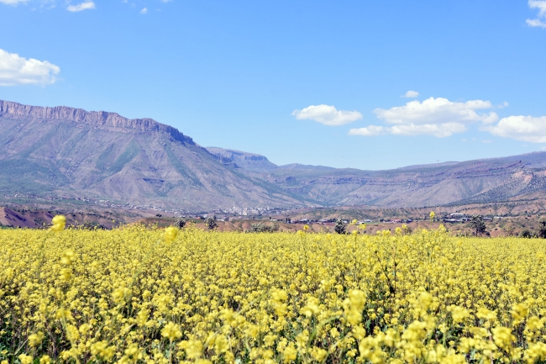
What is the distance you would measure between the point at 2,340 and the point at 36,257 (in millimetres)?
6305

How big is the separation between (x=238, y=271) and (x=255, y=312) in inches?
201

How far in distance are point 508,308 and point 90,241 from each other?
1997 cm

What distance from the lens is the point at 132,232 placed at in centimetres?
2478

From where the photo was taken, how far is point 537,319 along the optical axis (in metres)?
3.83

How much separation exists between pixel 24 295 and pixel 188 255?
829 cm

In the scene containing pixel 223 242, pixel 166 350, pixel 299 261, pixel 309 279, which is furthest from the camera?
pixel 223 242

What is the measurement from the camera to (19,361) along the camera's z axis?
24.0 ft

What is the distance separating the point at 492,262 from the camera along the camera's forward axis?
51.3ft

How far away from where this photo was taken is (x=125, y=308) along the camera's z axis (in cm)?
973

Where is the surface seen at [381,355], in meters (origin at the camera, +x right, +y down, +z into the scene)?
(1.24, 1.97, 4.03)

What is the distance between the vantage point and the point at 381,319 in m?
8.63

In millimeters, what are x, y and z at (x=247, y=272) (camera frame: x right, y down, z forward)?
(-956, 3387, 13234)

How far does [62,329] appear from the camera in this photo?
839cm

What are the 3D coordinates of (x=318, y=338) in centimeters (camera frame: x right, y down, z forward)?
(86, 293, 666)

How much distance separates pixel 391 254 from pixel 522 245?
20.6 metres

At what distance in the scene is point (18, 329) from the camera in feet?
25.6

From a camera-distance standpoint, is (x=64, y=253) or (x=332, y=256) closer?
(x=64, y=253)

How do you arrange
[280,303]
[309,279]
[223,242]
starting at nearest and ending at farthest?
[280,303], [309,279], [223,242]

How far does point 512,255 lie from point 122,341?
66.2 feet

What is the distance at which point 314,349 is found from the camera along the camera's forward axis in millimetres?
4824

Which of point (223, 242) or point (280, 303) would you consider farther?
point (223, 242)

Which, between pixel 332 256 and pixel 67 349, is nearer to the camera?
pixel 67 349
